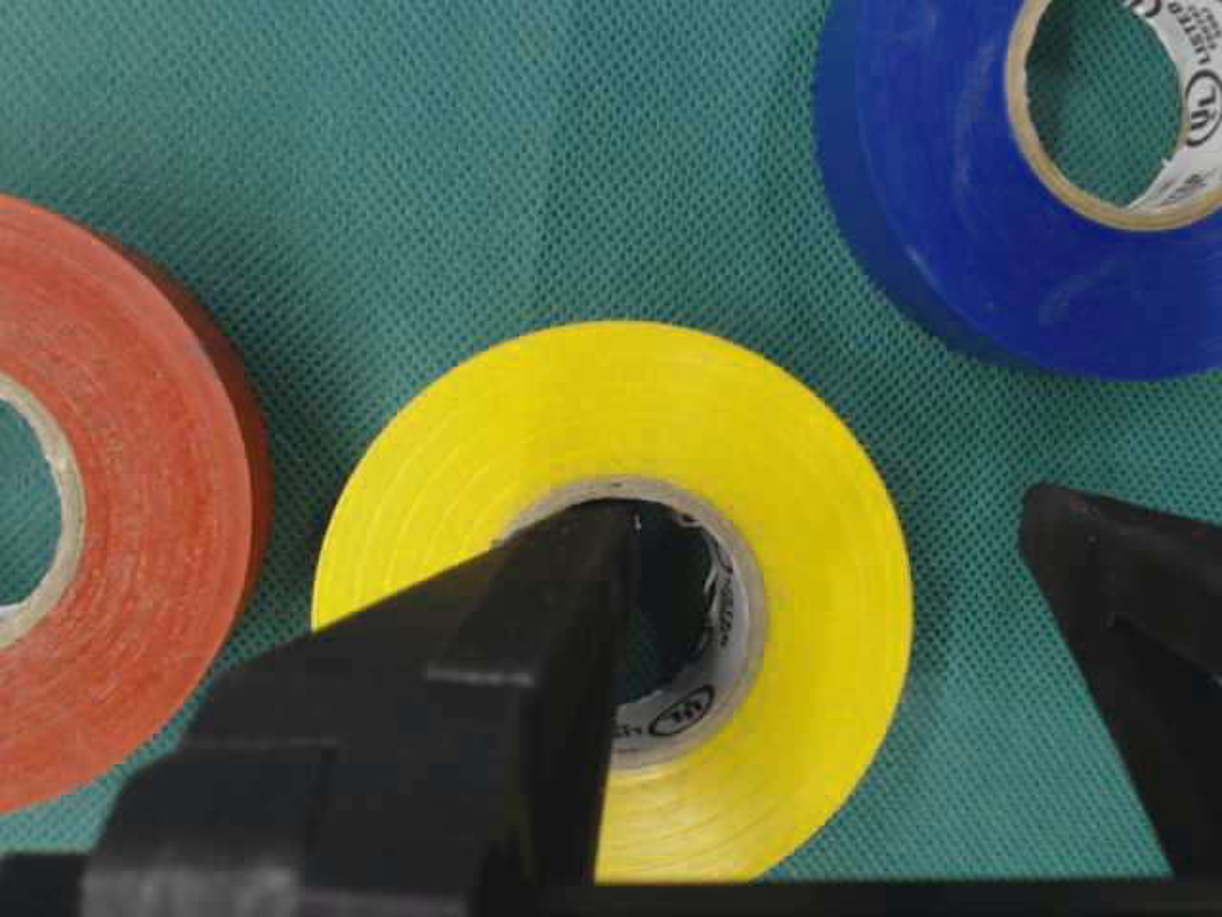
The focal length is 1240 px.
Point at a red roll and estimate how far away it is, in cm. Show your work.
Position in the image: (128, 386)
Endpoints: (135, 256), (135, 747)
Size in the image = 747 - 256 = 491 px
True size ≈ 5.8 cm
Distance from the camera = focal length * true size / size in the image = 1240 * 5.8 / 491 = 14.6 cm
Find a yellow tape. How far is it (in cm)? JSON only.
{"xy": [558, 409], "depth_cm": 14.9}
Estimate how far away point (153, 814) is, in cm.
7.4
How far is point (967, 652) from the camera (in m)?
0.179
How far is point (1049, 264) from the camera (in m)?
0.155
